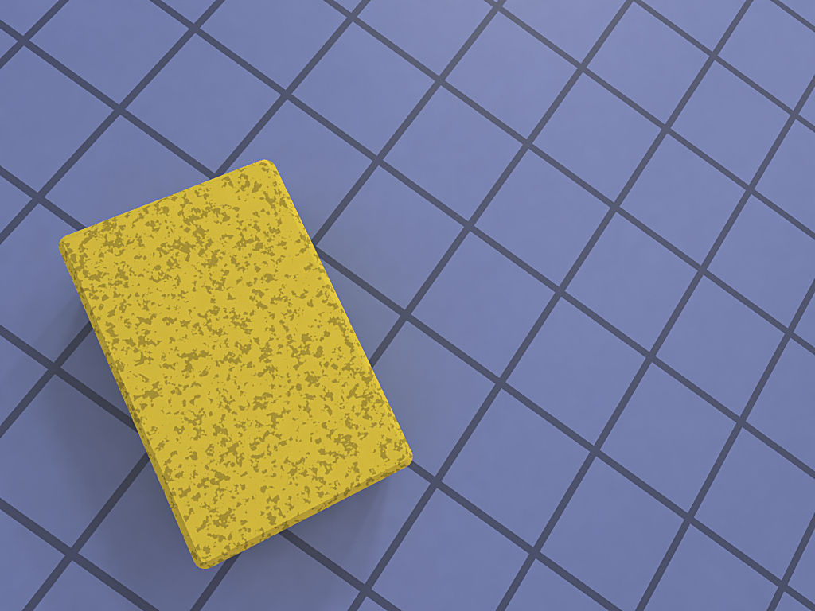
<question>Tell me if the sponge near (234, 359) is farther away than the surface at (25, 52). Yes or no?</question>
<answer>no</answer>
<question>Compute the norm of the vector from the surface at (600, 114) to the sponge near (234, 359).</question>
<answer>approximately 0.172 m</answer>
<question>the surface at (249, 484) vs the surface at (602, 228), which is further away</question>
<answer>the surface at (602, 228)</answer>
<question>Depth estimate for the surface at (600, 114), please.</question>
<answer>approximately 0.276 m</answer>
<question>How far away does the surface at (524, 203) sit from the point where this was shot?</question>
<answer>approximately 0.264 m</answer>
